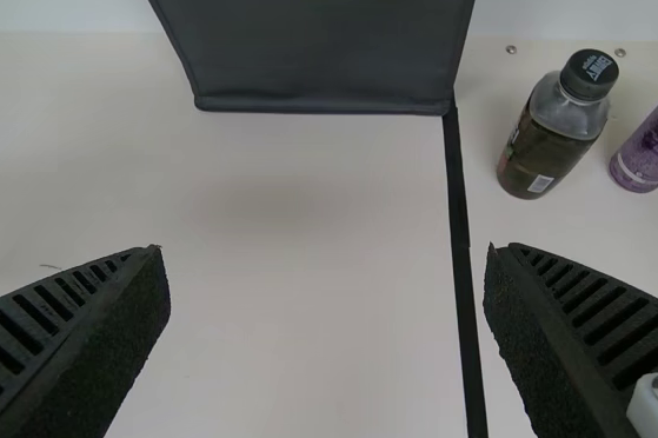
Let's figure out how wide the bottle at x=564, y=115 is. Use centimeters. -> 6.4
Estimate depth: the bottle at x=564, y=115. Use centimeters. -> 38.3
